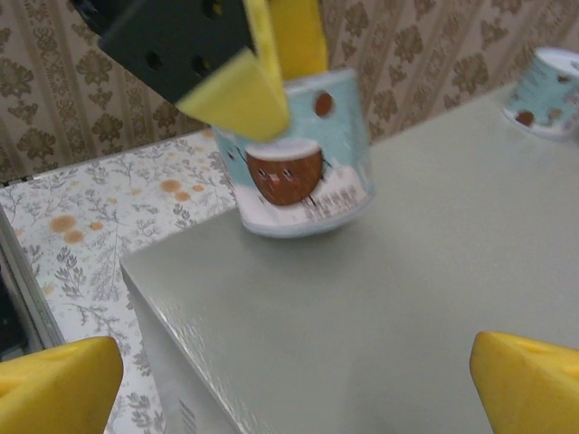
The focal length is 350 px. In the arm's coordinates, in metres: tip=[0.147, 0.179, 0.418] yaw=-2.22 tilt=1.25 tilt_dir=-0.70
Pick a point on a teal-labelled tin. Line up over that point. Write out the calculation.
Teal-labelled tin: at (300, 184)
Spot straight below the gripper: (271, 420)
Gap right in the picture ≈ 0.004 m
Gap up in the picture ≈ 0.077 m
Picture right, in the arm's axes = (cos(yaw), sin(yaw)) = (cos(-2.22), sin(-2.22)) = (-0.605, -0.797)
Picture up, in the arm's axes = (-sin(yaw), cos(yaw)) = (0.797, -0.605)
Move = gap right · picture right + gap up · picture up = 0.004 · (-0.605, -0.797) + 0.077 · (0.797, -0.605) = (0.059, -0.050) m
Goal = tip + move = (0.147, 0.179) + (0.059, -0.050) = (0.206, 0.129) m
Length of the move = √(0.059² + (-0.050)²) = 0.077 m
Already lined up (within 0.02 m)? 0.077 ≥ 0.02, so no
